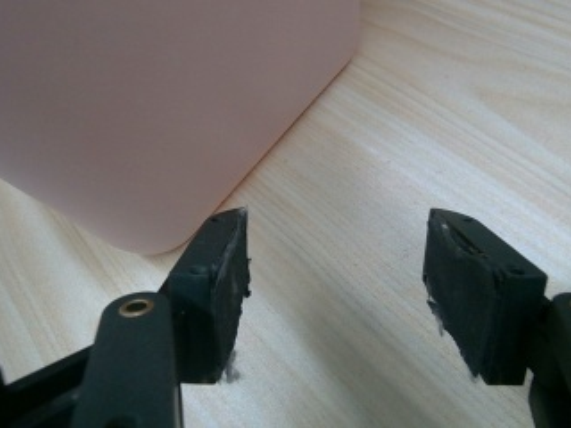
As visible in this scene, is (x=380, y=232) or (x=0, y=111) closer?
(x=0, y=111)

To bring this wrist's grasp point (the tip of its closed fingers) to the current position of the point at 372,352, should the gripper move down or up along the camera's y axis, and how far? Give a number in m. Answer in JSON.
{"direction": "down", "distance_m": 0.039}

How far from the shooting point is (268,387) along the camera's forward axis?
0.13m

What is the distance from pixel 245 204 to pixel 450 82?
10.5 centimetres

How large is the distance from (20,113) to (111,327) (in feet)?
0.14

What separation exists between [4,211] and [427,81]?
206 millimetres

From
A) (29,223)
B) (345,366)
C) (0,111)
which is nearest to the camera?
(0,111)

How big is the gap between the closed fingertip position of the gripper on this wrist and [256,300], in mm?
46

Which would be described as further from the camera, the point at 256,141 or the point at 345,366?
the point at 256,141

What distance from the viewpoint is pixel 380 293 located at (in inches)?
5.26

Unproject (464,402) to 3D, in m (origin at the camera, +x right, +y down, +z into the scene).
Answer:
(0.054, 0.057, 0.114)

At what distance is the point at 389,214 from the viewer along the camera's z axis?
146mm

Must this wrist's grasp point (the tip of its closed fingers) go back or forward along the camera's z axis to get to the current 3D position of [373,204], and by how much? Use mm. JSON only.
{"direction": "forward", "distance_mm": 37}

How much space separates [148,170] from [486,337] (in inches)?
3.46

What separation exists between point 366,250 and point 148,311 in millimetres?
92

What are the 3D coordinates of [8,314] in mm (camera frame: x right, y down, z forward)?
(-113, 41, 162)

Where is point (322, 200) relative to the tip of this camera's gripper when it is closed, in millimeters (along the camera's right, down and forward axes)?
(1, -12, 43)

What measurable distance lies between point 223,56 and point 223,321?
0.216 ft

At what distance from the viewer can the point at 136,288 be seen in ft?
0.51

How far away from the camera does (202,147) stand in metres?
0.12

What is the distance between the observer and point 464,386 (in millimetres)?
116

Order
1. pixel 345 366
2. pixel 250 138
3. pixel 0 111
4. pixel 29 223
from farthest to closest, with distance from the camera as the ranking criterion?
pixel 29 223
pixel 250 138
pixel 345 366
pixel 0 111

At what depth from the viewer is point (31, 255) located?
0.570 ft

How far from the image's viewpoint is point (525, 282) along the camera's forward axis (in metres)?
0.07

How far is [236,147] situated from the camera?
143 millimetres

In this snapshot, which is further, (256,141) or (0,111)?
(256,141)

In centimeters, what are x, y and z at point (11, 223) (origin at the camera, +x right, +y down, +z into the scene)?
(-12.7, 0.5, 18.5)
